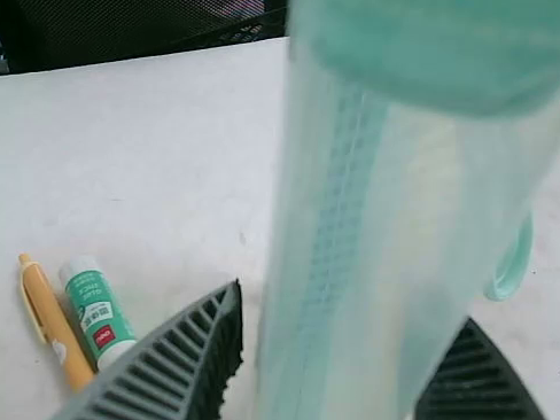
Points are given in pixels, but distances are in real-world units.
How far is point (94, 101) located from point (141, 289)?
0.20 m

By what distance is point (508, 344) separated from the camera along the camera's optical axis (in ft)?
0.80

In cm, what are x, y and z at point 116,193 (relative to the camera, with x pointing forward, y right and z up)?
(33.3, -10.5, 1.1)

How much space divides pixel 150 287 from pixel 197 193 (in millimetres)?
74

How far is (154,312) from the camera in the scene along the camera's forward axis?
26.6cm

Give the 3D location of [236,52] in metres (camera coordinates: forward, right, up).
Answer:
(0.450, -0.038, 0.138)

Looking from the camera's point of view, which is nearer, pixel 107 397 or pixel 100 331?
pixel 107 397

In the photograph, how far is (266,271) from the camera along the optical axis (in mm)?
280

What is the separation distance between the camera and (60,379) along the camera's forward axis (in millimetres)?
245

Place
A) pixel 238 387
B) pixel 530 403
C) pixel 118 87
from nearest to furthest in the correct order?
pixel 530 403 → pixel 238 387 → pixel 118 87

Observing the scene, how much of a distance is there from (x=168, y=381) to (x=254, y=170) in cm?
25.3

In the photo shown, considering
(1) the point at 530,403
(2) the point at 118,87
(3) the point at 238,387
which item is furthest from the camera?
(2) the point at 118,87

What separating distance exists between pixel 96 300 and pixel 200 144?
0.14 m

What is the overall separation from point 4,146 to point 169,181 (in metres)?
0.14

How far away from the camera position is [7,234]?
12.37 inches

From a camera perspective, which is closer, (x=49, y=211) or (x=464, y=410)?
(x=464, y=410)

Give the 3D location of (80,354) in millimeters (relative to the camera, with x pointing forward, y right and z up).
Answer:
(246, -94, -68)

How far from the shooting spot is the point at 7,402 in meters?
0.24

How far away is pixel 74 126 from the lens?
15.30 inches

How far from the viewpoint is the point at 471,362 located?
0.311ft

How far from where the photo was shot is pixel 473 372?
0.09 metres

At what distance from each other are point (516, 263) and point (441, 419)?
0.21 metres
